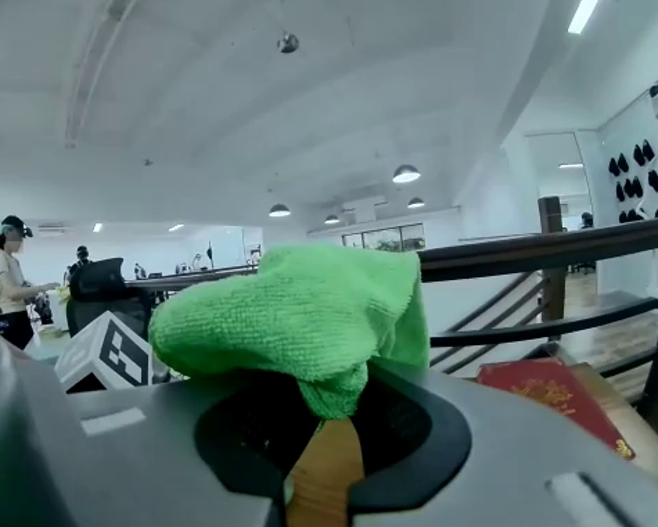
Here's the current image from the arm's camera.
Query: Could you estimate how far the point at (x=358, y=139) is from the camera? Use meters. No need to be exact.
Result: 3.7 m
Query: Could you estimate how far the point at (x=297, y=72) is from the camera? Use meters. No need to be exact.
Result: 2.1 m
Query: Could you estimate how far the point at (x=352, y=101) is from the camera? Use meters. No need to be exact.
Result: 2.7 m
Query: Could you estimate how far the point at (x=315, y=90) is from the camera? Use meters. No need to be exact.
Result: 2.5 m
Query: Could you estimate how far the point at (x=507, y=172) is from the camera? Use meters. No need to be exact.
Result: 2.1 m
Query: Could you estimate how far the point at (x=226, y=118) is from the camera? Use meters. No need to be exact.
Result: 2.8 m
